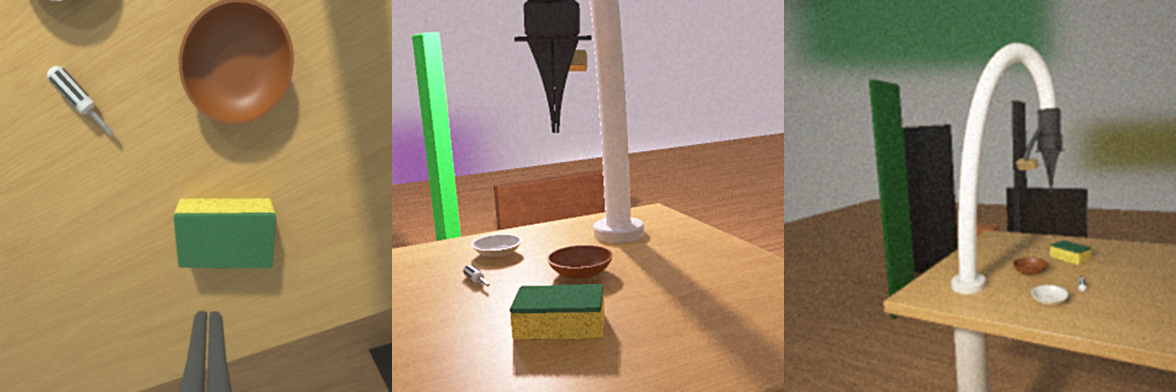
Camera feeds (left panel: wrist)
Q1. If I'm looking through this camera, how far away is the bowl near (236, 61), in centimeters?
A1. 26.1 centimeters.

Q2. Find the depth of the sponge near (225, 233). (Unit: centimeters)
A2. 29.9 centimeters.

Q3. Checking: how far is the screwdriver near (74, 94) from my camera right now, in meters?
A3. 0.278 meters.

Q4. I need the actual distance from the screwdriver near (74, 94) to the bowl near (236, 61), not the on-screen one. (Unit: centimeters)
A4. 15.4 centimeters.

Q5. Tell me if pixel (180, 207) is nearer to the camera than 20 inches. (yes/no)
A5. Yes.

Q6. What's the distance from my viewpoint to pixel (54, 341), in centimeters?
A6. 46.0 centimeters.

